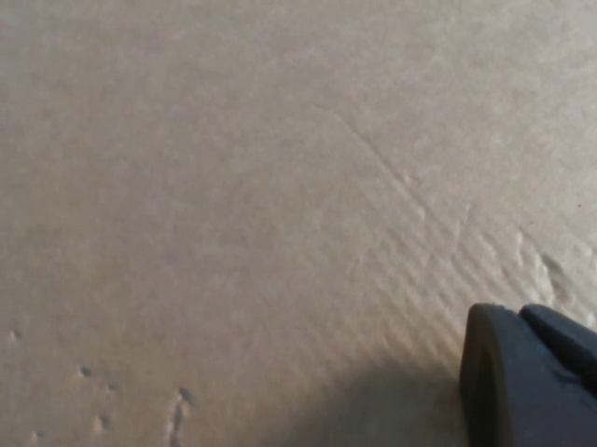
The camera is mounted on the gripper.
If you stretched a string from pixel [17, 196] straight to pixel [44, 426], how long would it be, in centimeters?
Approximately 5.2 centimeters.
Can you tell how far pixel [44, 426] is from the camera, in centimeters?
Roughly 10.5 centimeters.
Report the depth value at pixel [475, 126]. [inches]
Maybe 5.8 inches.
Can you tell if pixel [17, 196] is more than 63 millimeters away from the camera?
Yes
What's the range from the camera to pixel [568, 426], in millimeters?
72 millimeters from the camera.
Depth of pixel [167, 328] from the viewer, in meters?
I'd say 0.114 meters.
